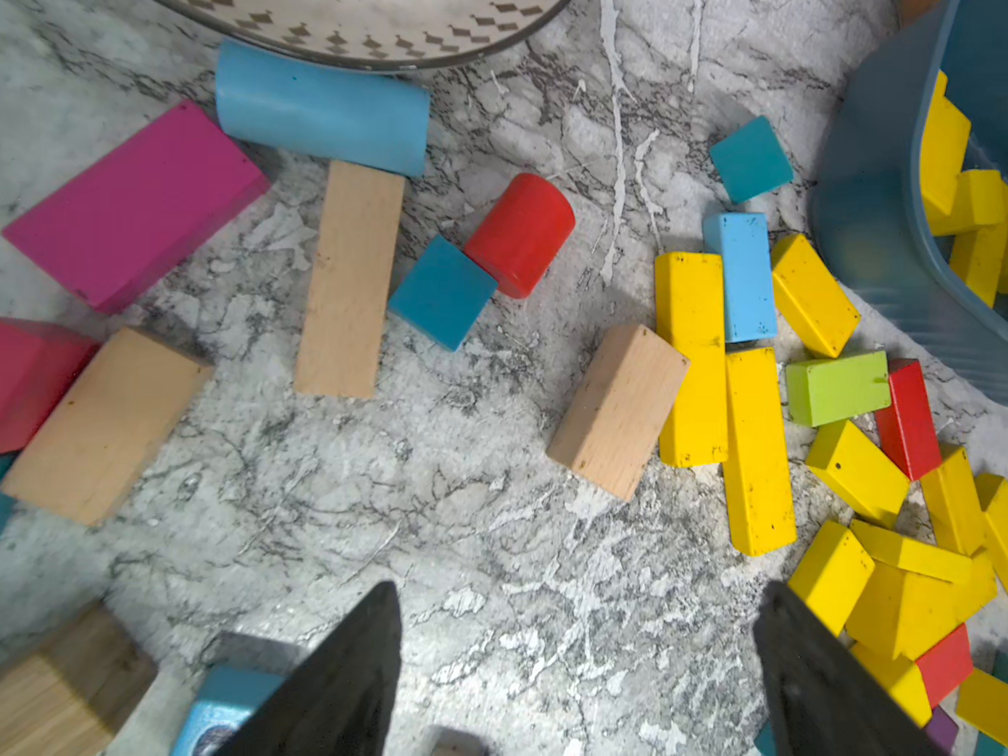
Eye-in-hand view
Is the width of the red block @ <515, 243> above 7 centimetres? Write 1 for yes and 0 for no. 0
The yellow bar @ <694, 440> — depth? No need to be exact. Write numbers in words. twenty-one centimetres
